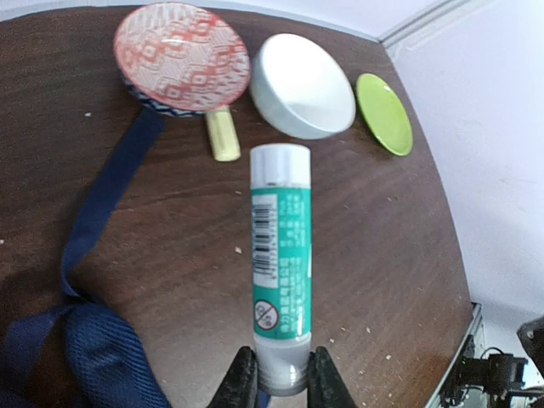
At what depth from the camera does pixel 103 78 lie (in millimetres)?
203

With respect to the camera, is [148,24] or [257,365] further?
[148,24]

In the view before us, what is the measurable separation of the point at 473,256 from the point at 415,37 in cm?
55.8

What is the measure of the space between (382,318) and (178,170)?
314mm

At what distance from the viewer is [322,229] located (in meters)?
0.318

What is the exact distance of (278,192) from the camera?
84 mm

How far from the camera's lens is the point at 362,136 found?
40.7cm

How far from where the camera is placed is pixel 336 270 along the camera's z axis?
31.9 cm

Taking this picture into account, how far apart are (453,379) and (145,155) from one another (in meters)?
0.663

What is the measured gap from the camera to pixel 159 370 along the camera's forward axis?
0.620 feet

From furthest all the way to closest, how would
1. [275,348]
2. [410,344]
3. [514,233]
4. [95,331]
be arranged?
1. [514,233]
2. [410,344]
3. [95,331]
4. [275,348]

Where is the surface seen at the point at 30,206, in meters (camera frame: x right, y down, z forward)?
(-0.184, -0.005, 0.156)

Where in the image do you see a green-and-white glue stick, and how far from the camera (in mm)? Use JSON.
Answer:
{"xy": [281, 272], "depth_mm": 84}

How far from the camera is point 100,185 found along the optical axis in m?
0.191

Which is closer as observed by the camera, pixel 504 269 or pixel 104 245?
pixel 104 245

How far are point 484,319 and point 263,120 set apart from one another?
0.766 m

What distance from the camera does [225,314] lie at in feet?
0.764

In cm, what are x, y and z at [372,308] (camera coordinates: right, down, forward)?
(12.2, 12.5, 34.5)
